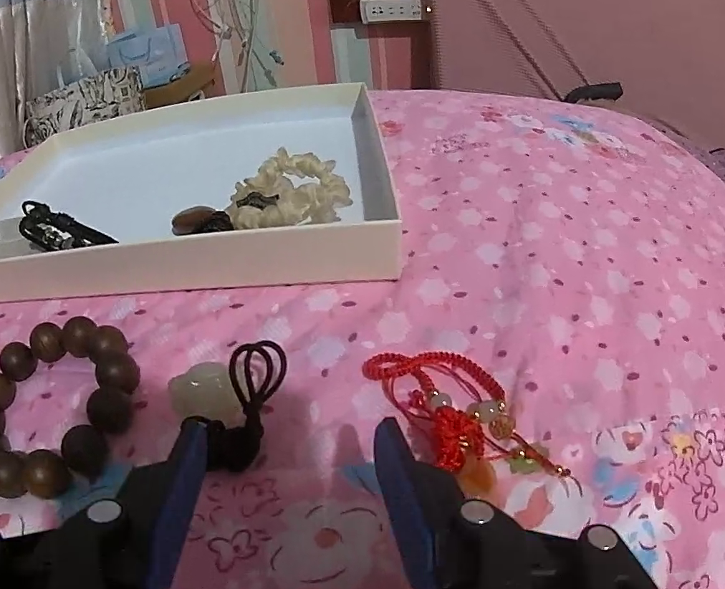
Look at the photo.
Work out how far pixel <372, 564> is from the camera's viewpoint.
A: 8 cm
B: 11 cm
B: 11 cm
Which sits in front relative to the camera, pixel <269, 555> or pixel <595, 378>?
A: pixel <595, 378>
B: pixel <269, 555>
B: pixel <269, 555>
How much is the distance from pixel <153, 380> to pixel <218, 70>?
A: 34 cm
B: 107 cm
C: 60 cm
B: 107 cm
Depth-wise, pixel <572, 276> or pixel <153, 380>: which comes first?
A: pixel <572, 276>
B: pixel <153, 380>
B: pixel <153, 380>
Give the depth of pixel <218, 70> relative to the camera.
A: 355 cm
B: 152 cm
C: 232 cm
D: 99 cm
D: 99 cm
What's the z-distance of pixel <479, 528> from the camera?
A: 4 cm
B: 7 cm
B: 7 cm
